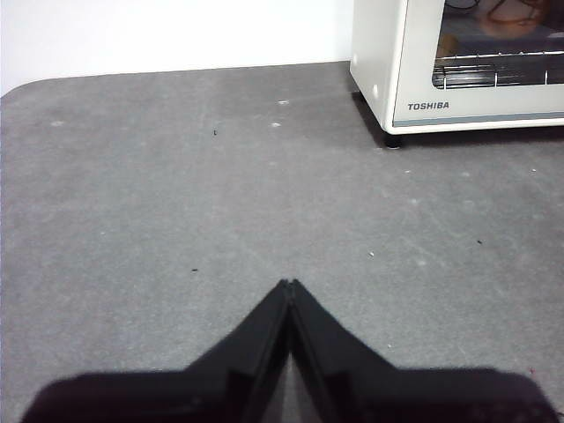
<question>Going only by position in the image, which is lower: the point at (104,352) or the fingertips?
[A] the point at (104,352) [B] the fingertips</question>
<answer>A</answer>
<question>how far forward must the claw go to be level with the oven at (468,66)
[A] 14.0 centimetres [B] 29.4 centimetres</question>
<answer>B</answer>
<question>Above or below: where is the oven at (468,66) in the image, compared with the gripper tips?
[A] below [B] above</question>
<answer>B</answer>
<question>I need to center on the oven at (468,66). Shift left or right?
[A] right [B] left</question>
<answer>A</answer>
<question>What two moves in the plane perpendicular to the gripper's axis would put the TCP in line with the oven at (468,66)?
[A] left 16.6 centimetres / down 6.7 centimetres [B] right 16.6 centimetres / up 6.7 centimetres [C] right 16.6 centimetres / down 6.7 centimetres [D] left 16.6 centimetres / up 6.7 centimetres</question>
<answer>B</answer>
